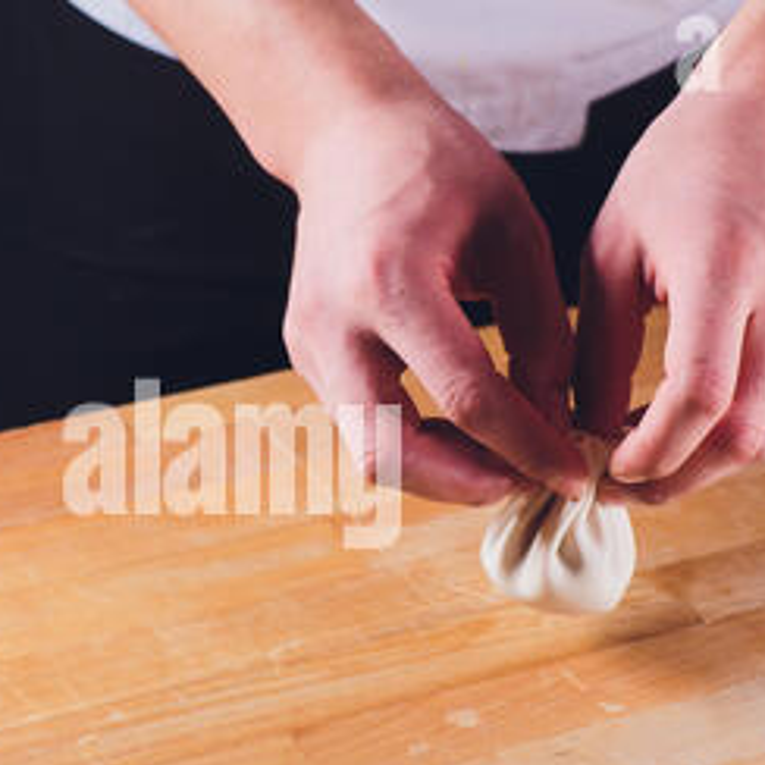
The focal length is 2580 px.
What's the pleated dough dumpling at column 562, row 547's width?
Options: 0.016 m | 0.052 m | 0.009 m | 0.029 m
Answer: 0.052 m
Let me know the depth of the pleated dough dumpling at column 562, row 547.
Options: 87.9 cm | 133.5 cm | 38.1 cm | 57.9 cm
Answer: 87.9 cm
